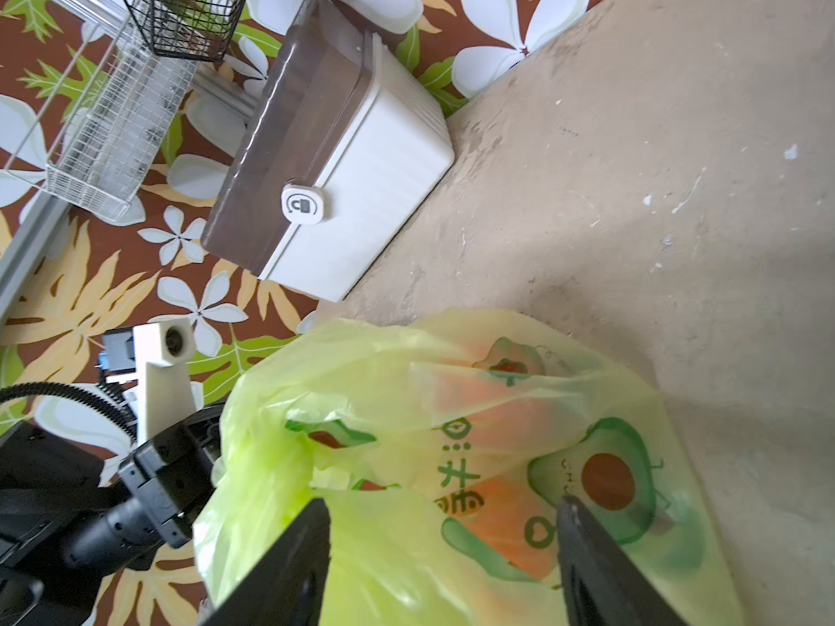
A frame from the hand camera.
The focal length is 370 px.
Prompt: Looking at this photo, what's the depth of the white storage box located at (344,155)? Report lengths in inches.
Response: around 17.2 in

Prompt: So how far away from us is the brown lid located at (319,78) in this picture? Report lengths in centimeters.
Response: around 38.3 cm

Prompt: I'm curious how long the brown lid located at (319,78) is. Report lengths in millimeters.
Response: around 325 mm

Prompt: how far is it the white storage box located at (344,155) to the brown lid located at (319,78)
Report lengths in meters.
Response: around 0.078 m

